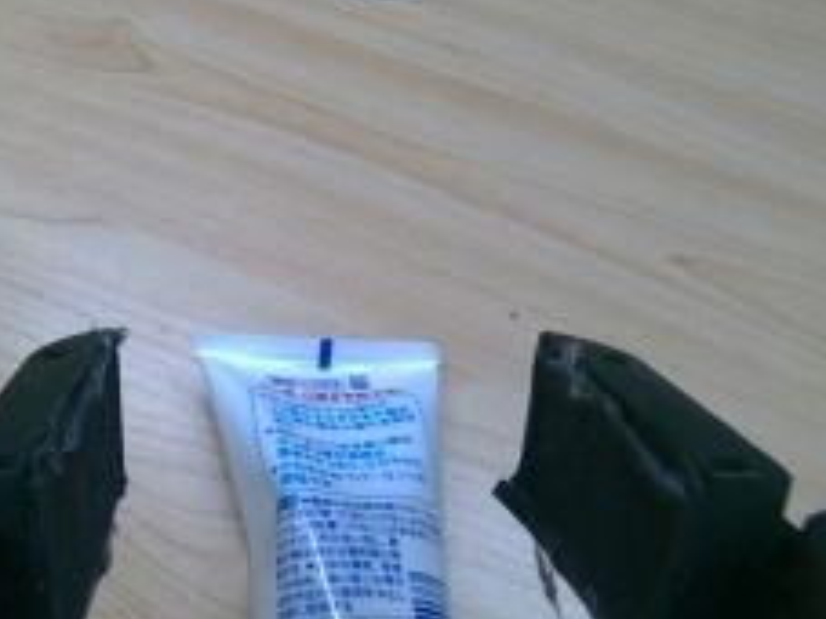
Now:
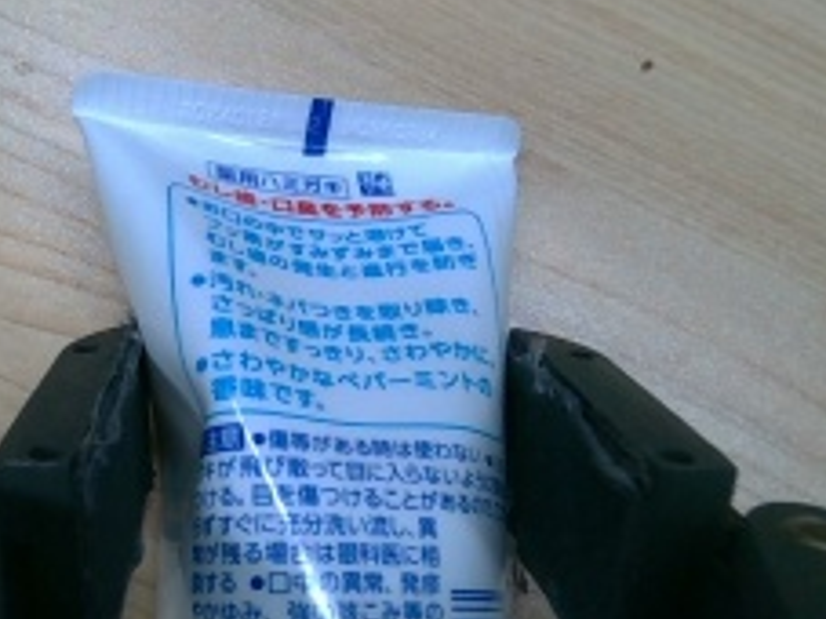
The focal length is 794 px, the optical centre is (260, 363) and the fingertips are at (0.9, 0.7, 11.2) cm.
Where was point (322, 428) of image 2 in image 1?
[336, 496]
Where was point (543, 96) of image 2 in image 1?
[457, 334]
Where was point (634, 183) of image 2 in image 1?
[513, 379]
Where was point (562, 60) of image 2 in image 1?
[466, 314]
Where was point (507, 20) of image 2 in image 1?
[433, 295]
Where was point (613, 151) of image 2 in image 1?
[499, 362]
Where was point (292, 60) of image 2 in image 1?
[313, 320]
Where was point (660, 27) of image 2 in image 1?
[520, 294]
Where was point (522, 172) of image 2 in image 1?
[444, 374]
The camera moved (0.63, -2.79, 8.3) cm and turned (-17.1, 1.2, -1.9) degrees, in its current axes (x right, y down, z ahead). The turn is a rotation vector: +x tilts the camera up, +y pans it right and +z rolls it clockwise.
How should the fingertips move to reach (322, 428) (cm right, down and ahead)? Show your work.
Match in image 1: (336, 496)
Lens distortion: small
With the camera's turn undone = (336, 496) rotated by (17.1, -1.2, 1.9) degrees = (318, 259)
Disparity in y = 259 - 428 = -169 px
Pixels from centre = 259 - 363 = -104 px
Depth = (focal length × move down - pixels from centre × move ahead) / disparity = (794 × (-2.79) - (-104) × 8.3) / (-169) = (-2215.26 - (-863.2)) / (-169) = -1352.06 / (-169) = 8.0 cm
Right of the camera = (x - centre x) × depth / focal length = (322 - 260) × 8.0 / 794 = 0.6 cm
Down from the camera = (y - centre y) × depth / focal length = (428 - 363) × 8.0 / 794 = 0.7 cm
Offset = (right, down, depth) - fingertips = (0.6, 0.7, 8.0) - (0.9, 0.7, 11.2) = (-0.3, 0.0, -3.2) cm
Between the fingers? maybe
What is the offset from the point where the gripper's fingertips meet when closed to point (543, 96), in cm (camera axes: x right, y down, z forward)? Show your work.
Match in image 1: (457, 334)
Lens distortion: small
With the camera's turn undone = (457, 334) rotated by (17.1, -1.2, 1.9) degrees = (455, 94)
Disparity in x = 455 - 543 = -88 px
Pixels from centre = 455 - 260 = 195 px
Depth = (focal length × move right - pixels from centre × move ahead) / disparity = (794 × 0.63 - 195 × 8.3) / (-88) = (500.22 - 1618.5) / (-88) = -1118.28 / (-88) = 12.7 cm
Right of the camera = (x - centre x) × depth / focal length = (543 - 260) × 12.7 / 794 = 4.5 cm
Down from the camera = (y - centre y) × depth / focal length = (96 - 363) × 12.7 / 794 = -4.3 cm
Offset = (right, down, depth) - fingertips = (4.5, -4.3, 12.7) - (0.9, 0.7, 11.2) = (3.6, -5.0, 1.5) cm
Between the fingers? no
